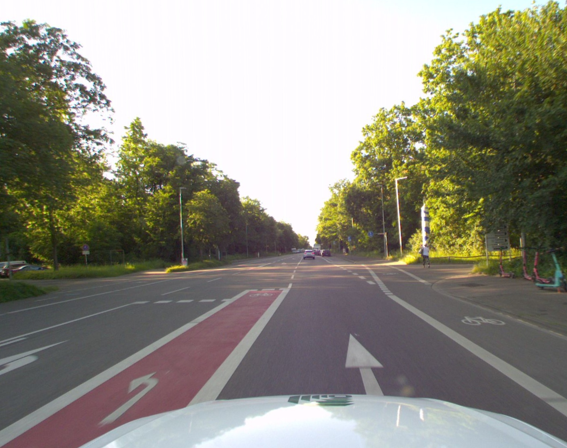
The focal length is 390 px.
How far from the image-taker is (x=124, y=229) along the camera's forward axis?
212 ft

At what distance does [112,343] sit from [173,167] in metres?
54.2

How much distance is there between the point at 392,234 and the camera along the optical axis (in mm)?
48356

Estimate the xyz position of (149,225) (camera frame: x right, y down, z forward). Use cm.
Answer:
(-1950, 41, 5978)

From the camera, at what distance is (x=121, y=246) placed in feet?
200

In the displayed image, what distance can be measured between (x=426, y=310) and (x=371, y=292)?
4019mm

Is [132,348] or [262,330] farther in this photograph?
[262,330]

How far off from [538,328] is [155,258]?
52746 mm

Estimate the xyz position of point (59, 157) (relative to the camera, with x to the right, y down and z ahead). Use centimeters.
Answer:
(-833, -241, 1559)

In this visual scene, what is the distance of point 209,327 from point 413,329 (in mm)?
3954

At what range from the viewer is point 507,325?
6879 mm

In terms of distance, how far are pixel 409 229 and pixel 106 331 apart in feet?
128

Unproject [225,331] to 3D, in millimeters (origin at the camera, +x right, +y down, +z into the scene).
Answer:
(-1066, 2000, 7369)

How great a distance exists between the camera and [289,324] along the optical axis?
781 centimetres

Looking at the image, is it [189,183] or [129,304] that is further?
[189,183]

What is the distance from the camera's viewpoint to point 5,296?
16477 millimetres

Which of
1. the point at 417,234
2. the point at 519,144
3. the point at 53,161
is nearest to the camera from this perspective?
the point at 519,144

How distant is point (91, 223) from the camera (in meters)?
51.8

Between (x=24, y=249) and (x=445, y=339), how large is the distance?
232ft

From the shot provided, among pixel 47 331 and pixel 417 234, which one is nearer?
pixel 47 331

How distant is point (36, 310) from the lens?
12398 mm

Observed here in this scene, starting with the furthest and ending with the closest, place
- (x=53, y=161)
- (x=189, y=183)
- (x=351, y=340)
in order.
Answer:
(x=189, y=183)
(x=53, y=161)
(x=351, y=340)

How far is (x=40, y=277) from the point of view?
40.9 meters
